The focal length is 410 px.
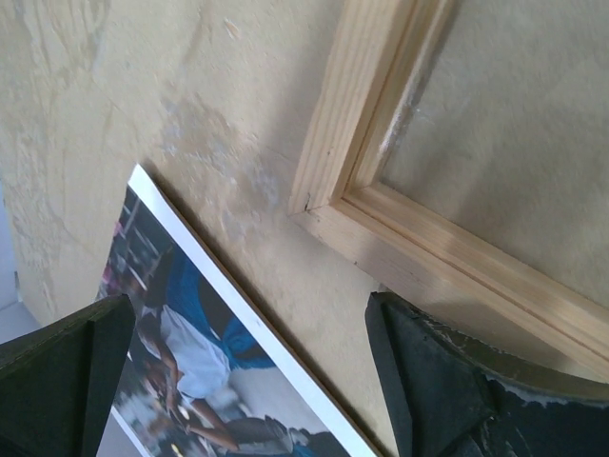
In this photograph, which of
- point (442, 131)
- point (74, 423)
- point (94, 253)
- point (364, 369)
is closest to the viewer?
point (74, 423)

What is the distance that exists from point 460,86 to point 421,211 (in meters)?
0.039

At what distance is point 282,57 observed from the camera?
142 mm

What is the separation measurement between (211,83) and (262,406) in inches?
6.66

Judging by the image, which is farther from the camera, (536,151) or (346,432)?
(346,432)

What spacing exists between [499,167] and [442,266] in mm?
36

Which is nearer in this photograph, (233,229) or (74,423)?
(74,423)

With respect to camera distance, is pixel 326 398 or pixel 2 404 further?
pixel 326 398

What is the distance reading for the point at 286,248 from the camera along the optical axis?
0.174 metres

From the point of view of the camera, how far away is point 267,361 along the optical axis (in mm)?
205

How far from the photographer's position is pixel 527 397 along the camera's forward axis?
0.064m

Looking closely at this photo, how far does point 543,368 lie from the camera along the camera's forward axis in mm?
84

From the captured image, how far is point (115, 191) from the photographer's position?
24.2cm

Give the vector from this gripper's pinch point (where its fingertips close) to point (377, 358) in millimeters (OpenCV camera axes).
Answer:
(45, 20, 1)

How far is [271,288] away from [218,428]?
0.458 ft

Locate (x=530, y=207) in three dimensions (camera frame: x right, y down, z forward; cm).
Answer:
(6.0, -0.6, 11.4)

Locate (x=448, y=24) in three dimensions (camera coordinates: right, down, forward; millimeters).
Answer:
(37, -53, 109)

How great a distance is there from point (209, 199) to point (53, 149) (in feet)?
0.519

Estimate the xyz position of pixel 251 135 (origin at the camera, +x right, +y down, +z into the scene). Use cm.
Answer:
(-2.1, -3.7, 16.3)

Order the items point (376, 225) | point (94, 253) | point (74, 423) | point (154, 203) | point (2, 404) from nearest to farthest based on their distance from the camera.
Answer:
point (2, 404)
point (74, 423)
point (376, 225)
point (154, 203)
point (94, 253)

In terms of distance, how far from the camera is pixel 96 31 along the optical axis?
0.196m

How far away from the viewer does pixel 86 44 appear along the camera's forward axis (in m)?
0.205

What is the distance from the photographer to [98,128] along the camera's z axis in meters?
0.227

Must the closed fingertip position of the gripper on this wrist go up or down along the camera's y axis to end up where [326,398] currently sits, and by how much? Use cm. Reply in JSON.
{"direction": "down", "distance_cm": 5.2}

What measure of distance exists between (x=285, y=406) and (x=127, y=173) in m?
0.155

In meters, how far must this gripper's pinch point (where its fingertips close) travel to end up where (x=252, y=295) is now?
0.054

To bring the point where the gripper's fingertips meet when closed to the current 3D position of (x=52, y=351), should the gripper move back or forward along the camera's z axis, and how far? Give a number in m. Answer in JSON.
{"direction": "back", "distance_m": 0.058}
